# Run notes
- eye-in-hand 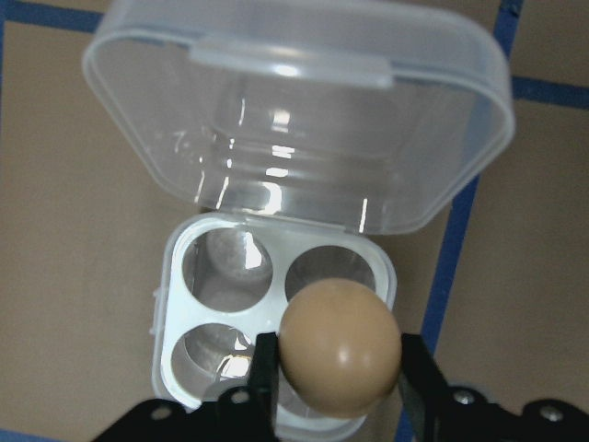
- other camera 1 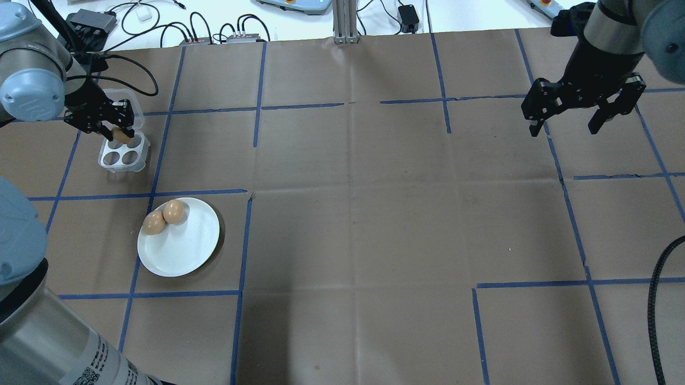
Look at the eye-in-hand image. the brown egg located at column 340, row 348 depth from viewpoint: 5.0 in
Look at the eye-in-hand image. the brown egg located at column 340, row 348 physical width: 1.5 in
